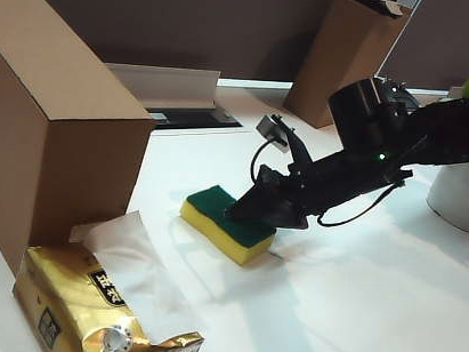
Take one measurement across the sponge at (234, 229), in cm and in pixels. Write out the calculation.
True span ~ 11.1 cm
Edge pixels: (191, 195), (262, 252)
Span in the image = sqrt((262 - 191)**2 + (252 - 195)**2) = 91 px
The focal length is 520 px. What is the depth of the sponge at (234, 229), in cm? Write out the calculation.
Depth = focal length * true span / span in the image = 520 * 11.1 / 91 = 63.4 cm
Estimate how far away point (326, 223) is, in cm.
76.6
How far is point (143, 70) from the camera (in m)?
0.83
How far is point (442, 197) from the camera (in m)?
0.93
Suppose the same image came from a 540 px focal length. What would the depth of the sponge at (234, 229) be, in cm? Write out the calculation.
Depth = focal length * true span / span in the image = 540 * 11.1 / 91 = 65.9 cm
